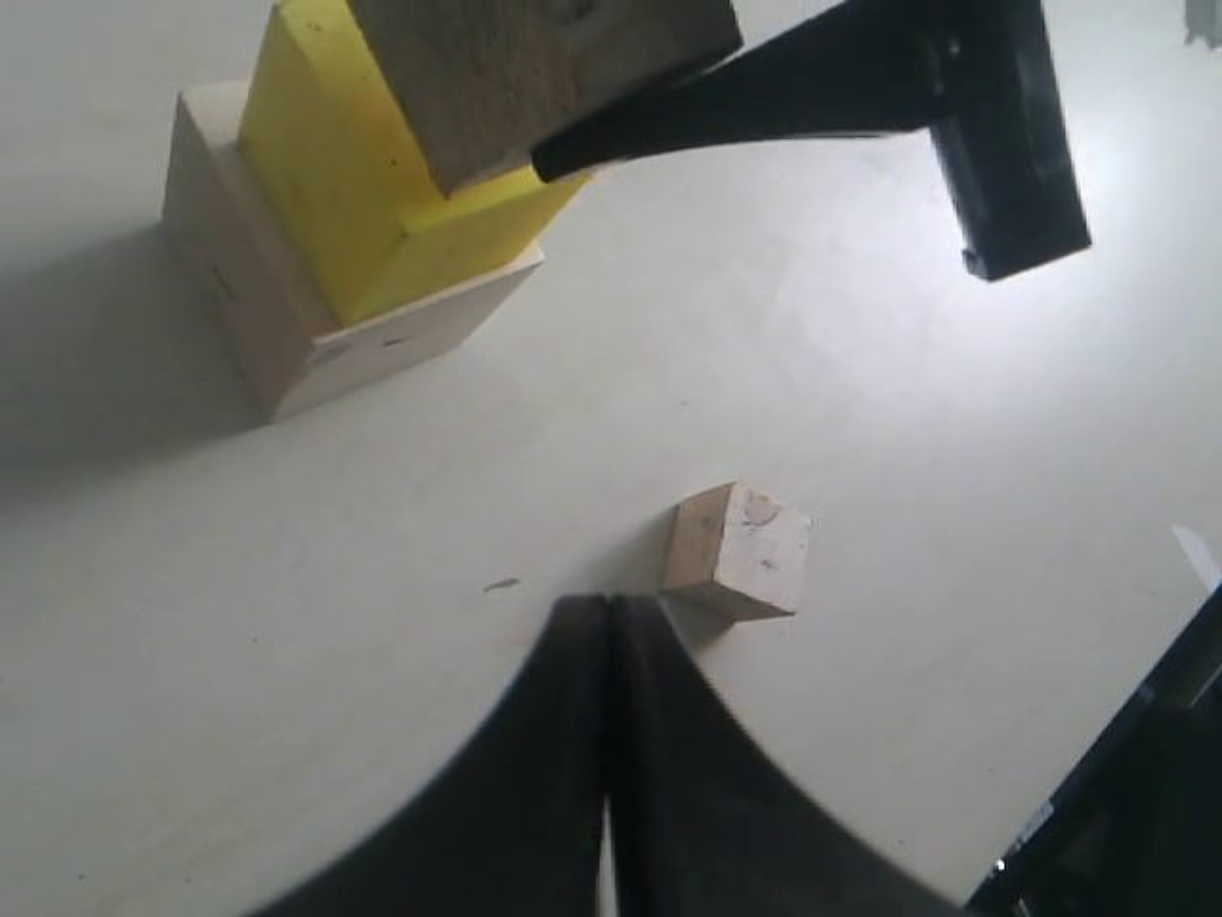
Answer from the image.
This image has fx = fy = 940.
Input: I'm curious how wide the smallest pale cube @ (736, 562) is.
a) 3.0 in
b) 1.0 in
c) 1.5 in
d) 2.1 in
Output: d)
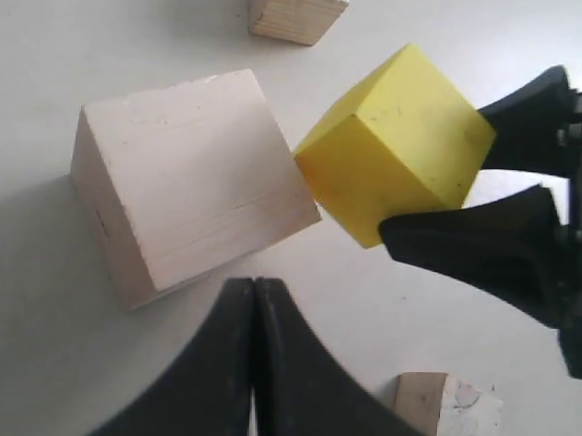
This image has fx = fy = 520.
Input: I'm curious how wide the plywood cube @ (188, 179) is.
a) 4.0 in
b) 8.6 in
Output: a)
